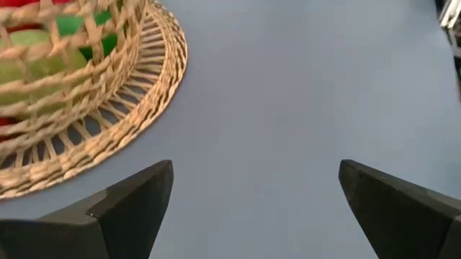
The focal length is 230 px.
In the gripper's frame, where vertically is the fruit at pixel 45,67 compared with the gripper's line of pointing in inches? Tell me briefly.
Approximately 1.7 inches up.
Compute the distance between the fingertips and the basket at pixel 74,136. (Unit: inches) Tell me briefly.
About 8.4 inches from the basket at pixel 74,136.
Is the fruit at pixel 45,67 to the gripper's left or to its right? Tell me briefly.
Hmm, left.
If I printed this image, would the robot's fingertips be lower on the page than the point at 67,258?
No.
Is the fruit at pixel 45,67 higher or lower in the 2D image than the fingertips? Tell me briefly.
In the 2D image, the fruit at pixel 45,67 appears higher than the fingertips.
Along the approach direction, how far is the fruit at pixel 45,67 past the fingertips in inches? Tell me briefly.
Roughly 2.4 inches ahead of the tips.
